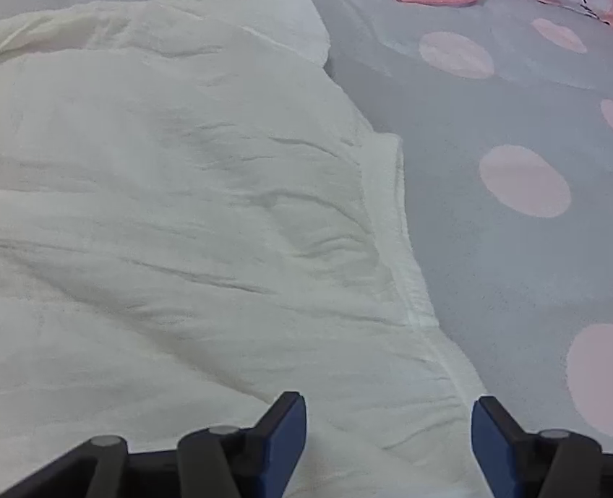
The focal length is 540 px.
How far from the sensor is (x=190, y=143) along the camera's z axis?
316mm

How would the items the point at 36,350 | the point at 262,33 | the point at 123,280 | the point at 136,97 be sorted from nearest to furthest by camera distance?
the point at 36,350
the point at 123,280
the point at 136,97
the point at 262,33

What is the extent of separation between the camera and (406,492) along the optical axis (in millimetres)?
215

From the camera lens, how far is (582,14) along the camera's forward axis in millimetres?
612

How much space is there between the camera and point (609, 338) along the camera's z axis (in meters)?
0.290

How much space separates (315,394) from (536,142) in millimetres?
280

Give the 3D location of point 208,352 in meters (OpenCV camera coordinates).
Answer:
(-0.045, 0.046, 0.239)

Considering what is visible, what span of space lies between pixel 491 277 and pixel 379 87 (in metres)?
0.175

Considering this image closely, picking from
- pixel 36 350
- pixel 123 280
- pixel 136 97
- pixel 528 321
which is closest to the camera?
pixel 36 350

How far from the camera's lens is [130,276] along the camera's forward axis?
0.835 ft

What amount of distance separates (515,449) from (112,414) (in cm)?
17.5

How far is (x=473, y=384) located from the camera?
0.250 m

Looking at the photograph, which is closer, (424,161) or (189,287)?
(189,287)

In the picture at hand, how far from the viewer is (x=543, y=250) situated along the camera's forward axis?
1.061 feet

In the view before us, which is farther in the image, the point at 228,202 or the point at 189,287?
the point at 228,202

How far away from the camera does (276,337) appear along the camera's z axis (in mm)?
250

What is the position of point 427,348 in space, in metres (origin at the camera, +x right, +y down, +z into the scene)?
(0.059, 0.049, 0.259)

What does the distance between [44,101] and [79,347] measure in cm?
17.7

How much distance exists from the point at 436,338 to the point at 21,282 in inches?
8.22

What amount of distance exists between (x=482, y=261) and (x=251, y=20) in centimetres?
26.7

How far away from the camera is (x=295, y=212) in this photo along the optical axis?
0.980ft

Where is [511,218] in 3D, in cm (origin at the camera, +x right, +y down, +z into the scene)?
(13.2, -2.1, 33.5)

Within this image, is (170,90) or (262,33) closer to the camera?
(170,90)
